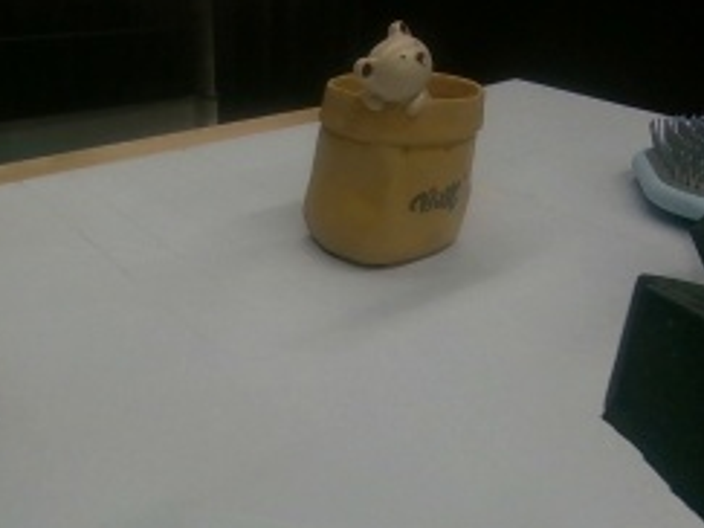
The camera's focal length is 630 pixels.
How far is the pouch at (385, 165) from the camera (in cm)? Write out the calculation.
True span ≈ 7.4 cm
Edges: (316, 153), (467, 180)
Span in the image = √((467 - 316)² + (180 - 153)²) = 153 px
Depth = focal length · true span / span in the image = 630 · 7.4 / 153 = 30.5 cm
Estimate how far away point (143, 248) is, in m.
0.327
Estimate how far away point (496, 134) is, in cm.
50.1
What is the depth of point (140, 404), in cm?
22.2
